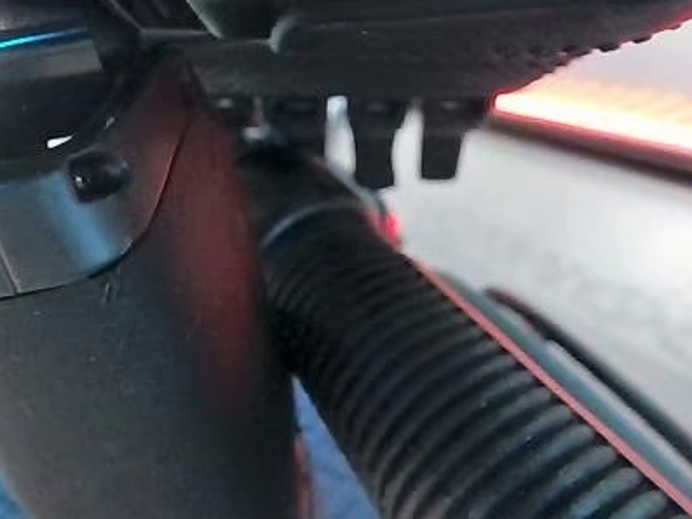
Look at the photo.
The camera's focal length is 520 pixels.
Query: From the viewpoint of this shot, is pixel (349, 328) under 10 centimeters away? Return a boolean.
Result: True
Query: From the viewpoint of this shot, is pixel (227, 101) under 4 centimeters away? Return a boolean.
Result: False
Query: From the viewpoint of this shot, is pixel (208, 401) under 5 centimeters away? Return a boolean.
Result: False
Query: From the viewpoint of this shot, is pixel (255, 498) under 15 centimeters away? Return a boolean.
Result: True
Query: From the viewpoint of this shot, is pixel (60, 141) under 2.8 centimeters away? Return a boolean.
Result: False
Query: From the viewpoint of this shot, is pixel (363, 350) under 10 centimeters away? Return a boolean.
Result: True
